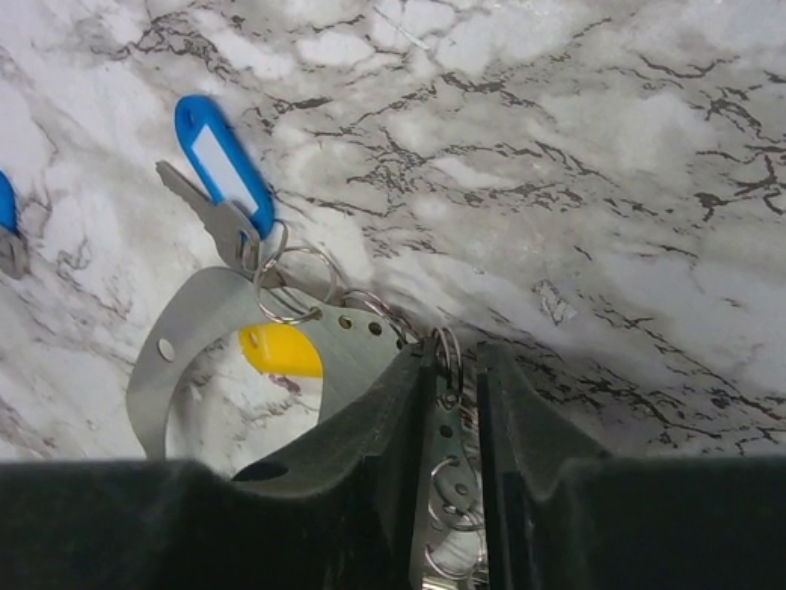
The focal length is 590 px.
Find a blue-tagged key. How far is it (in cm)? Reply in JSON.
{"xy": [224, 171], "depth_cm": 18.1}
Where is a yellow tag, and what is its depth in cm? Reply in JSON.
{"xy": [281, 352], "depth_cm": 18.8}
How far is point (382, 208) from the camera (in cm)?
15.9
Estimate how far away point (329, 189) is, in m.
0.17
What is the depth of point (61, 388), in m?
0.29
